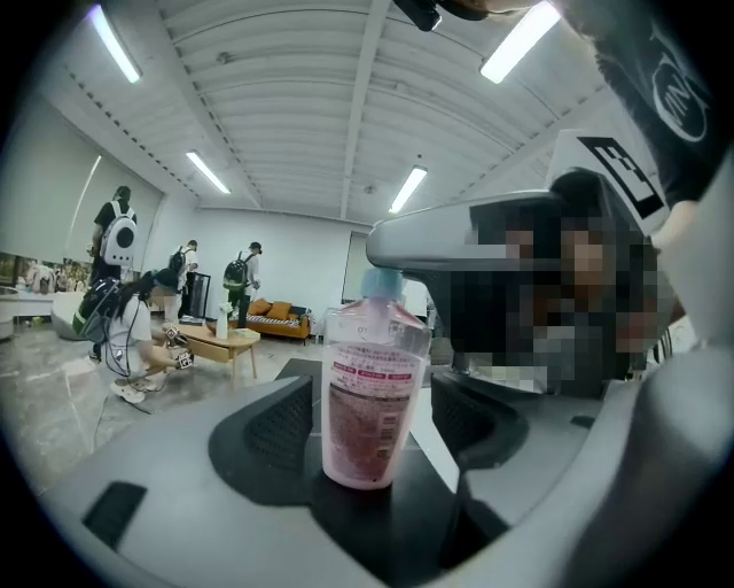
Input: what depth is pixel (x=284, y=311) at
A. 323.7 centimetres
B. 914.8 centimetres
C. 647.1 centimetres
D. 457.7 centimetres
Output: A
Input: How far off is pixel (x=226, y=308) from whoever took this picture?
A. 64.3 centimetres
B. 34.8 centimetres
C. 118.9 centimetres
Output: C
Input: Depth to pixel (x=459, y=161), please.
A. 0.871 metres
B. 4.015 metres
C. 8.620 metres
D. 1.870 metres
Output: D
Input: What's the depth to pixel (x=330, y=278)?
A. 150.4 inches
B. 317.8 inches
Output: A
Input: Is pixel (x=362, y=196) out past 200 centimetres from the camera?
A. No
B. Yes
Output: B
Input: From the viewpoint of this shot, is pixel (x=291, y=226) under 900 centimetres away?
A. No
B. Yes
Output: B
